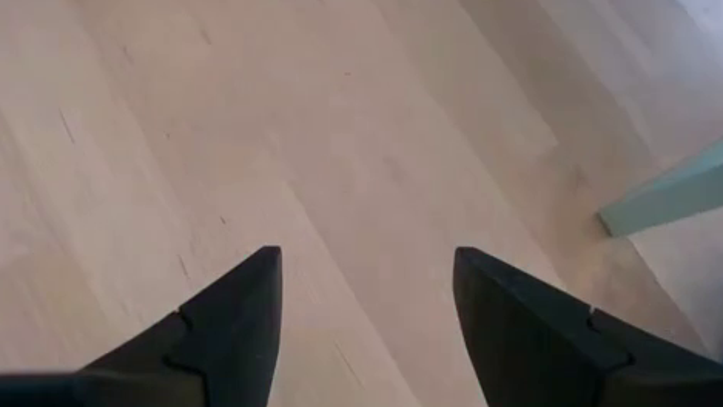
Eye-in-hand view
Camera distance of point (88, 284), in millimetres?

197 millimetres

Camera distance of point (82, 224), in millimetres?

202 millimetres

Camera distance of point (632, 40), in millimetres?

307 millimetres

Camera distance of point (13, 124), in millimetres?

205 millimetres

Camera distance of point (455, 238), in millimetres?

244 millimetres

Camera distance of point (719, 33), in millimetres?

327 millimetres

